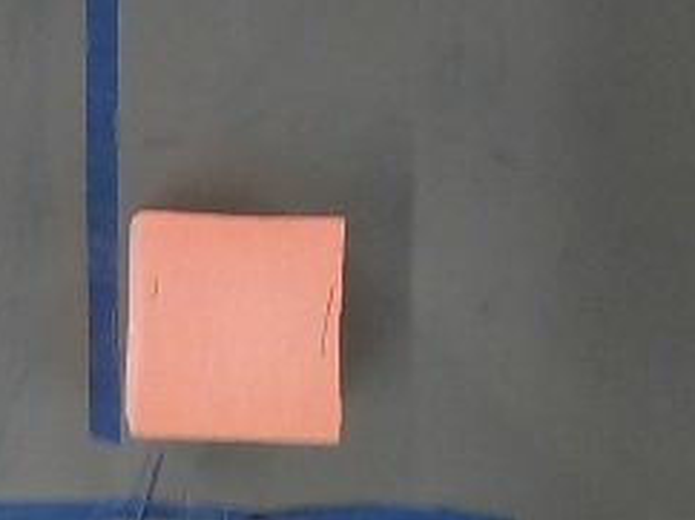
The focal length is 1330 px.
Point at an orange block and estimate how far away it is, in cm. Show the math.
Position in the image: (234, 297)
Edge pixels: (232, 441), (238, 217)
Apparent size = sqrt((238 - 232)^2 + (441 - 217)^2) = 224 px
Actual size ≈ 6.3 cm
Distance = focal length * actual size / apparent size = 1330 * 6.3 / 224 = 37.4 cm
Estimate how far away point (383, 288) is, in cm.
43.4
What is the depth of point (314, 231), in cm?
37.4
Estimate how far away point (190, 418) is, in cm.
37.7
